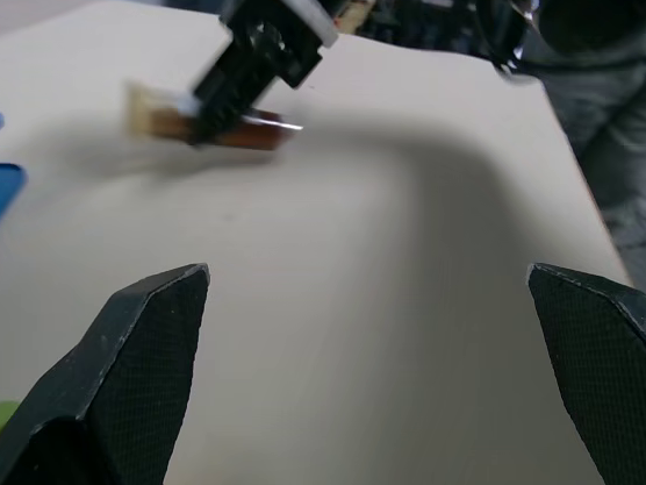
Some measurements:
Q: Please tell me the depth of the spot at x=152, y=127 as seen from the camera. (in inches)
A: 12 in from the camera.
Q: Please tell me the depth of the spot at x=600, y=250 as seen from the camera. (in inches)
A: 11 in from the camera.
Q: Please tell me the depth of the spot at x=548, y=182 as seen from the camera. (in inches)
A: 14 in from the camera.
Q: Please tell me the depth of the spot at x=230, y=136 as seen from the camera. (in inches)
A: 13 in from the camera.
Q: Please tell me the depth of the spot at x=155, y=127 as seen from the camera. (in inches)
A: 12 in from the camera.
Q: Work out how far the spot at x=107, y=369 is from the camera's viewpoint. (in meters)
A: It's about 0.06 m away.
